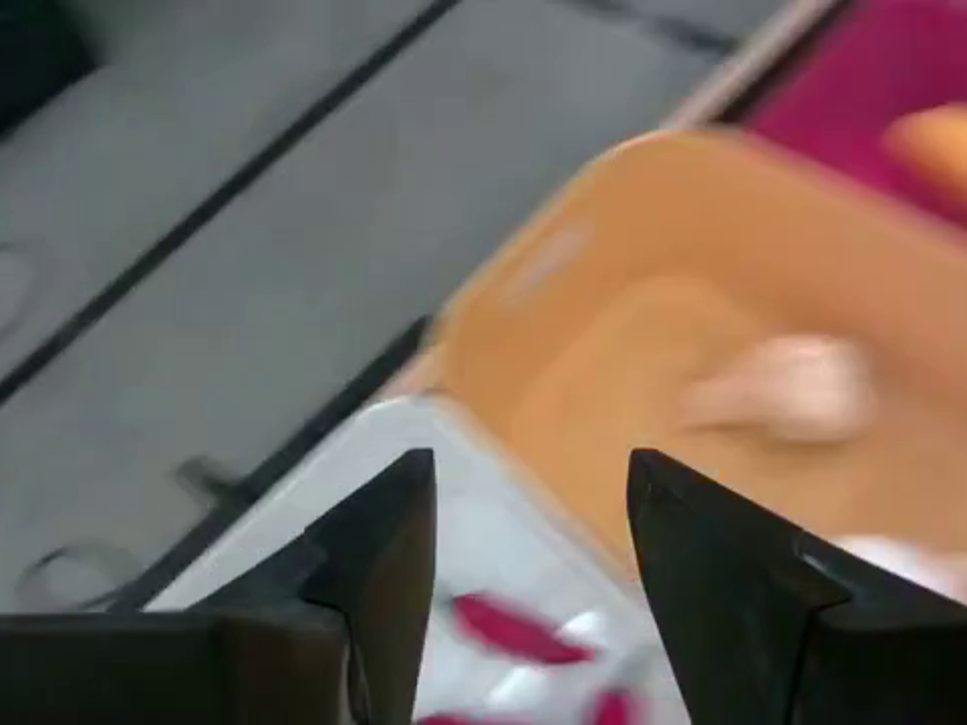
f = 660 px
- three-part TCP move to the white bin at pixel x=486, y=544: 0.00 m left, 0.10 m down and 0.13 m forward
